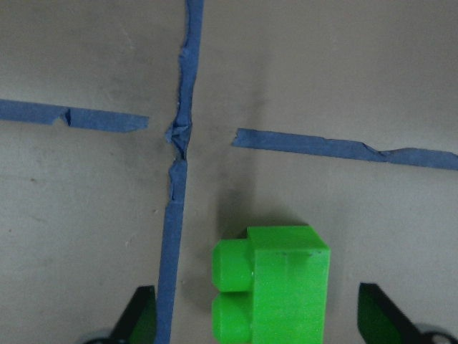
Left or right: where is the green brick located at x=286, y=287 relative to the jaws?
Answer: right
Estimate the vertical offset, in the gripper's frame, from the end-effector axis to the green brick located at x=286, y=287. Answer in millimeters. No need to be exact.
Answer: up 2 mm
